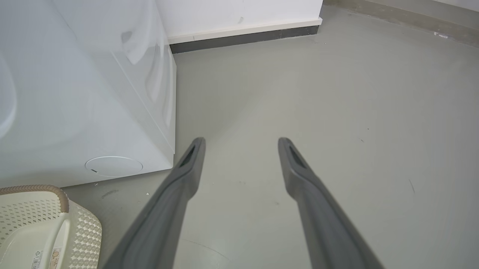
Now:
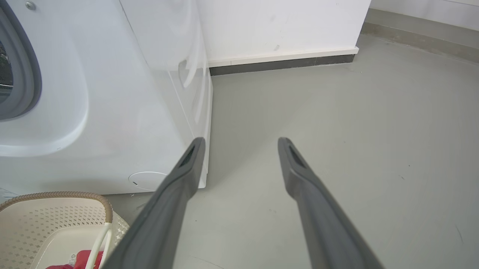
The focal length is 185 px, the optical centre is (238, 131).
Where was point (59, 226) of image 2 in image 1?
[18, 225]
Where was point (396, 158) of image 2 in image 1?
[356, 124]
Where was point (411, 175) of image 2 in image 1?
[369, 137]
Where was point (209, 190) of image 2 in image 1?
hidden
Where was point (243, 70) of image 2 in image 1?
[208, 45]
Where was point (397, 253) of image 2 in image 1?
[358, 209]
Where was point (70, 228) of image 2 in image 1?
[30, 226]
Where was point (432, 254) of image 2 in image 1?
[389, 206]
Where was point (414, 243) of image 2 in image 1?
[372, 199]
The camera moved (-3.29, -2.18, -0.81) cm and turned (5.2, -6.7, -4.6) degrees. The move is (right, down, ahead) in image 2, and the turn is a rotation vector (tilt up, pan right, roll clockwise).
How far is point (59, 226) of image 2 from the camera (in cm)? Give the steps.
Same point in image 1: (18, 225)
Lens distortion: too large to triangulate
Depth ~ 44.5 cm
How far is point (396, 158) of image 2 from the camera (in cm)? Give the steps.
Same point in image 1: (356, 124)
Lens distortion: small
Without the rotation = (356, 124) rotated by (-5.2, 6.7, 4.6) degrees = (389, 152)
Parallax in x = 389 - 396 = -7 px, too small to triangulate
Depth ~ 52.5 cm
